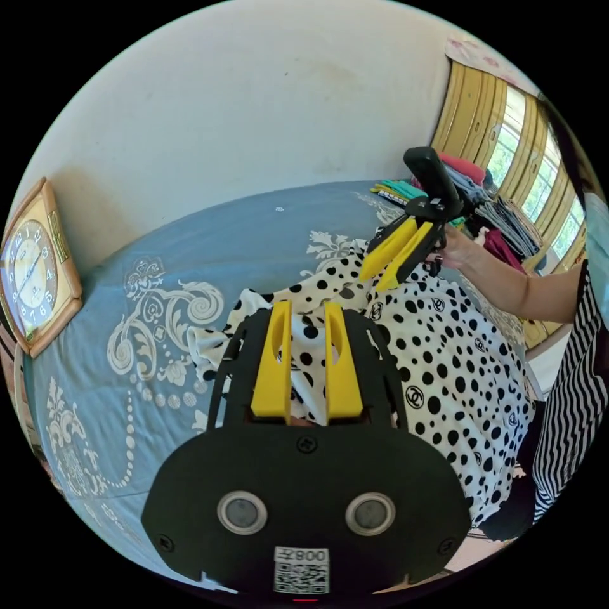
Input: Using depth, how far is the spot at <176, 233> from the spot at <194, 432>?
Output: 53.3 centimeters
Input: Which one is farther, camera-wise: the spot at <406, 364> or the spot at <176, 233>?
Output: the spot at <176, 233>
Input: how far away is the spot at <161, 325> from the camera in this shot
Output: 28.1 centimeters
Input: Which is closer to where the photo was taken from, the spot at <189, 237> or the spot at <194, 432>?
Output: the spot at <194, 432>
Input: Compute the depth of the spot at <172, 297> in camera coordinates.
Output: 31.9 centimeters
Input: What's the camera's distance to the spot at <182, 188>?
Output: 41.4 centimeters
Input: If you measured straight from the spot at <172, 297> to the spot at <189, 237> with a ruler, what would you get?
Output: 21.7 centimeters
